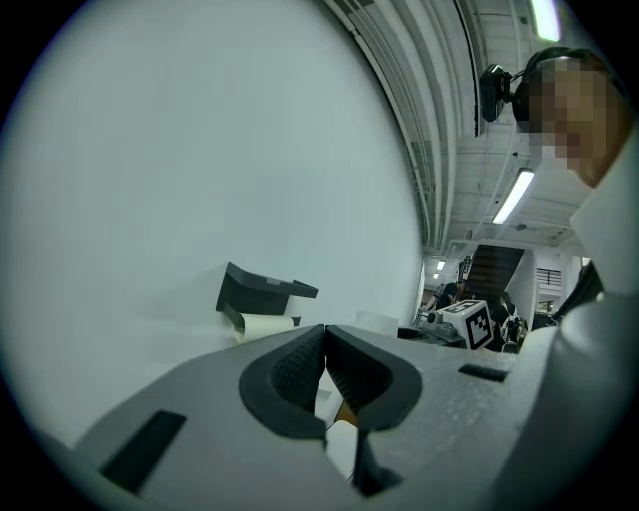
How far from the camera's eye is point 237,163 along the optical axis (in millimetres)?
241

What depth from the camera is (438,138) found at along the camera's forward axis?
899 millimetres

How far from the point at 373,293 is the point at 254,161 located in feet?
2.85

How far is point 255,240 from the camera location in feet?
0.97

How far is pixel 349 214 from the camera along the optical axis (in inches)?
22.12

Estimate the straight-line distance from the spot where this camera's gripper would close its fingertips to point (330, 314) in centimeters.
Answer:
45.7

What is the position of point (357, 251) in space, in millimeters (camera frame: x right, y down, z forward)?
(160, -15, 640)

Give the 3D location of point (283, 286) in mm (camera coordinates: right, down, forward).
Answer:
(-63, 55, 245)

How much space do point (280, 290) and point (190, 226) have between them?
0.19 metres

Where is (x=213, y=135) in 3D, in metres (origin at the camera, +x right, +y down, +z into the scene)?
(-0.195, -0.216, 0.195)

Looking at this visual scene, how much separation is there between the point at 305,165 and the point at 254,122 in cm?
16.5

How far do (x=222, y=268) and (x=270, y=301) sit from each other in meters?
0.14

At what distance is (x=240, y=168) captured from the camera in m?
0.25

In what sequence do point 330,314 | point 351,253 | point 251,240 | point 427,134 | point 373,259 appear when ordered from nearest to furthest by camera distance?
point 251,240, point 330,314, point 351,253, point 373,259, point 427,134

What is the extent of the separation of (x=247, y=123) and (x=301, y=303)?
45.9 centimetres

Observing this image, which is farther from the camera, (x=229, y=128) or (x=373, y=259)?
(x=373, y=259)

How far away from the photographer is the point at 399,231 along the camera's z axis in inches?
48.38

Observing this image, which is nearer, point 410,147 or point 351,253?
point 351,253

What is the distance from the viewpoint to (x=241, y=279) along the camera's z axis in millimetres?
201

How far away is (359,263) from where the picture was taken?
0.67 m

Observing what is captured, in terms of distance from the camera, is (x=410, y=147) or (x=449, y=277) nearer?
(x=410, y=147)

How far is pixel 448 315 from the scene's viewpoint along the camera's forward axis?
184mm

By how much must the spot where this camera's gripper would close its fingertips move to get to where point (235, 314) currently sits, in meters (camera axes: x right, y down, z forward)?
(-0.144, 0.042, 0.100)

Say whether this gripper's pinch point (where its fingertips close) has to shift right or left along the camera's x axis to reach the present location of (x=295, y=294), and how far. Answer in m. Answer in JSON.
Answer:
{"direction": "left", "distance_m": 0.055}

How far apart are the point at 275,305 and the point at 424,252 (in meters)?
4.73

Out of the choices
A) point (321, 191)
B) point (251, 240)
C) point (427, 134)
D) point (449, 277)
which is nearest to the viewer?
point (251, 240)

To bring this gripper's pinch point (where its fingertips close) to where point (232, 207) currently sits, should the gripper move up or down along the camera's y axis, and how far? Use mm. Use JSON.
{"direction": "up", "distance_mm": 142}
